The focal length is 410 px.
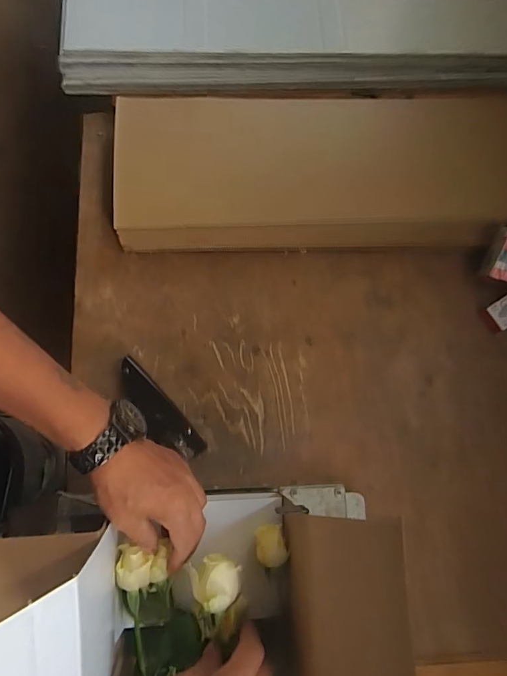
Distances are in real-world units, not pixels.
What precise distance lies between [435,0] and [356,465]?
71.6 cm

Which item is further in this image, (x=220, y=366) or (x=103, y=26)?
(x=103, y=26)

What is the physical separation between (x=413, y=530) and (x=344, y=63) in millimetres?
668

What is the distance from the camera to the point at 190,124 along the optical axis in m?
0.622

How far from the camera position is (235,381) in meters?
0.540

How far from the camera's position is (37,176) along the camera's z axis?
143.4cm

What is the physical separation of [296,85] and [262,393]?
489 millimetres

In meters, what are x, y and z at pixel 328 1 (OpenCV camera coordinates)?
(0.119, -0.525, 0.666)

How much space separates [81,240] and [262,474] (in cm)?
40.7

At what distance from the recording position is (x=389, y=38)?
26.43 inches

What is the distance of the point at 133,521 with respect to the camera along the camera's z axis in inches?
13.76

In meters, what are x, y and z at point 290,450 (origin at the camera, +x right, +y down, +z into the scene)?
(0.047, 0.146, 0.515)

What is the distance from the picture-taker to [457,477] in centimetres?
51.8

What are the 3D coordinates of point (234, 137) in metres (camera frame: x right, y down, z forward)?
(-0.028, -0.300, 0.628)

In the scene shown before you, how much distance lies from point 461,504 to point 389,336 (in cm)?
23.7

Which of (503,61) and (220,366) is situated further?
(503,61)

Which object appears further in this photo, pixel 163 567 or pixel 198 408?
pixel 198 408

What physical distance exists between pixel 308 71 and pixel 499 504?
680 millimetres

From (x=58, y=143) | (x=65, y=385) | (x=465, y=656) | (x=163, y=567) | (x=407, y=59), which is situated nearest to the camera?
(x=65, y=385)

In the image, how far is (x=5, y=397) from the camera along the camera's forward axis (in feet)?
1.031

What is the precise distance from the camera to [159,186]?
64.1 centimetres

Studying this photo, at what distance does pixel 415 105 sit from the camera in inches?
24.88

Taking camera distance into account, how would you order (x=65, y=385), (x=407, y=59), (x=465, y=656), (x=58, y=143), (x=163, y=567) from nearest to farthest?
(x=65, y=385) → (x=163, y=567) → (x=465, y=656) → (x=407, y=59) → (x=58, y=143)
